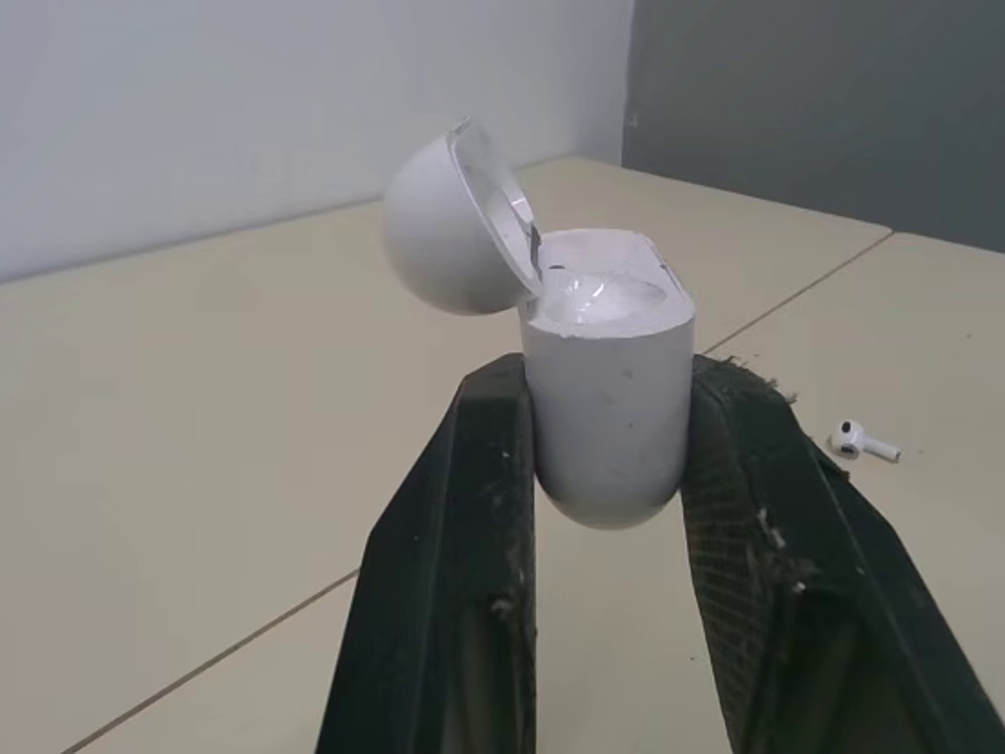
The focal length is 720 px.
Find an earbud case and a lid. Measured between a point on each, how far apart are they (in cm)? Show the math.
Earbud case: pixel (604, 389), depth ≈ 7.7 cm
Lid: pixel (453, 224), depth ≈ 7.5 cm
Gap across the image ≈ 2.4 cm
Depth gap = 7.7 - 7.5 = 0.2 cm
Distance = √(gap across the image² + depth gap²) = √(2.4² + 0.2²) = 2.4 cm
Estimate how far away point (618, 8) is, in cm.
86.1
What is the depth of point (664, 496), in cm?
8.4
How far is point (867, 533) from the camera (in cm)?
6.4
